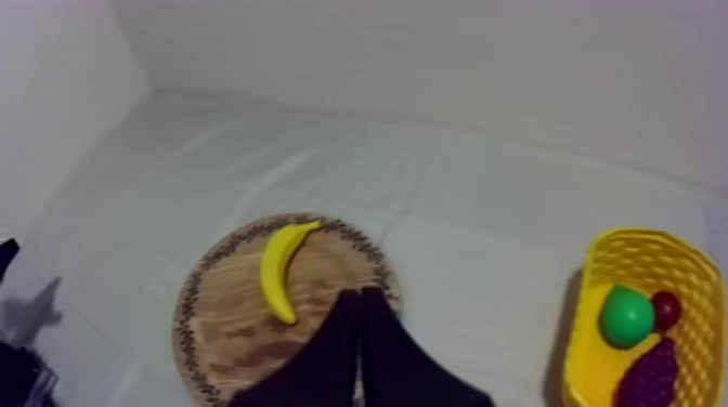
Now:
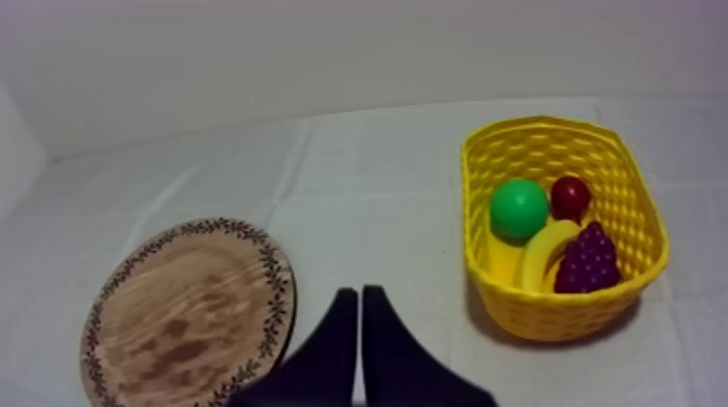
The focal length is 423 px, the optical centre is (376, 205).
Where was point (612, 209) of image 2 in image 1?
[689, 333]
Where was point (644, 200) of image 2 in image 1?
[717, 345]
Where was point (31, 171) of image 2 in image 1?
[135, 95]
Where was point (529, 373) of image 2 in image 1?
out of view
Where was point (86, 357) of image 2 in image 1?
[179, 326]
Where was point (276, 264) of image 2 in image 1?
[387, 290]
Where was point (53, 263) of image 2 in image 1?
[151, 209]
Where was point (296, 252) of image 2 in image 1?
[407, 280]
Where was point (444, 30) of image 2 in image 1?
[597, 90]
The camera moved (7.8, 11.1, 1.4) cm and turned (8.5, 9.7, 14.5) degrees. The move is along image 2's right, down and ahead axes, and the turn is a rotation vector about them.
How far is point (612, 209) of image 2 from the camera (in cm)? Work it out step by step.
Same point in image 1: (689, 333)
Lens distortion: too large to triangulate
Depth ≈ 39.2 cm
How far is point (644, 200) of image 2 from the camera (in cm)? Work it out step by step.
Same point in image 1: (717, 345)
Lens distortion: too large to triangulate
Depth ≈ 32.8 cm
